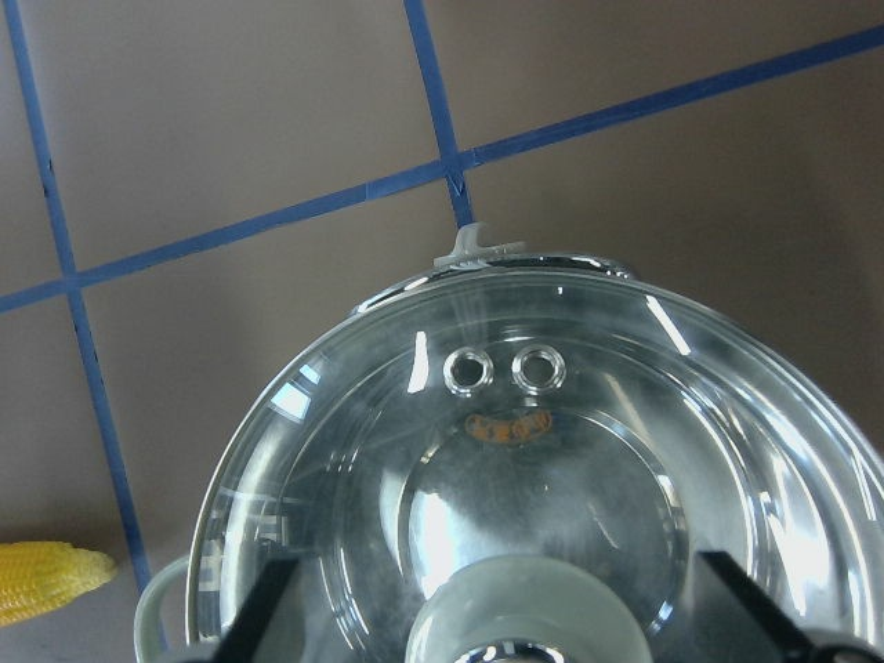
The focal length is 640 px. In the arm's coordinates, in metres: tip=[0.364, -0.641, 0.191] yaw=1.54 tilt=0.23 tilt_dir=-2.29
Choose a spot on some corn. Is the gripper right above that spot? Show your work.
Corn: at (44, 573)
Where the gripper would land: (526, 473)
Gap right in the image ≈ -0.269 m
Gap up in the image ≈ -0.063 m
Image right, in the arm's axes = (cos(yaw), sin(yaw)) = (cos(1.54), sin(1.54)) = (0.031, 1.000)
Image up, in the arm's axes = (-sin(yaw), cos(yaw)) = (-1.000, 0.031)
Move = gap right × image right + gap up × image up = -0.269 × (0.031, 1.000) + (-0.063) × (-1.000, 0.031) = (0.055, -0.271) m
New position = tip + move = (0.364, -0.641) + (0.055, -0.271) = (0.419, -0.912) m
Distance to move = √(0.055² + (-0.271)²) = 0.277 m
Lined up (within 0.02 m)? 0.277 ≥ 0.02, so no
